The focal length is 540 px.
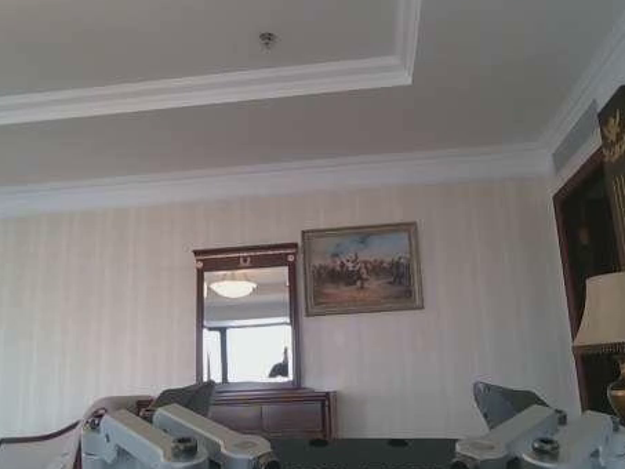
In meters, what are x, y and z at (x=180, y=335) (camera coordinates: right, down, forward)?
(-0.895, 0.689, 3.635)

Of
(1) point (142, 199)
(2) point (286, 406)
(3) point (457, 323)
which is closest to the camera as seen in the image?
(2) point (286, 406)

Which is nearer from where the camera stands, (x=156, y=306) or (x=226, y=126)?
(x=226, y=126)

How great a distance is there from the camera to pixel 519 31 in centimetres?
253.8

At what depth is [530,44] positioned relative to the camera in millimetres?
2635

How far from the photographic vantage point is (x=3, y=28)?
2.512 m

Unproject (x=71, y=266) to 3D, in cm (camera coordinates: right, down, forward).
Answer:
(-171.7, 23.4, 385.0)

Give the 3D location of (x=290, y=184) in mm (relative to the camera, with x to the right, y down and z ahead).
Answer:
(-153, -349, 3829)

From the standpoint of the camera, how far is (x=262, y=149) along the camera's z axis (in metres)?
3.578

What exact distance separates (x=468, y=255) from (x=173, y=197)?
2.092 meters

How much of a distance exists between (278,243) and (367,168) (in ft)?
2.660

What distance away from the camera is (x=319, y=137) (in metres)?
3.442

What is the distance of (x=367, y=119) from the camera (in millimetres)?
3256

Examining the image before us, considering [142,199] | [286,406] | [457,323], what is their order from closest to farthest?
[286,406], [457,323], [142,199]

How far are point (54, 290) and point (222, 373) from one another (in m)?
1.374

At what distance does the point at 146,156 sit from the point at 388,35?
5.822ft

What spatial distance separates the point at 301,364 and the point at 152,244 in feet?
4.438

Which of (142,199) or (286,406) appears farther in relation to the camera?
(142,199)

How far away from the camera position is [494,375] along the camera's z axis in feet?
10.884

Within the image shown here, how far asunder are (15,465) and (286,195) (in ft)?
8.226

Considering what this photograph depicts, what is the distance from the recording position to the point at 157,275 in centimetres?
376.4

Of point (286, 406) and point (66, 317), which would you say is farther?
point (66, 317)

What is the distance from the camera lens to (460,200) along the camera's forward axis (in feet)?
12.056
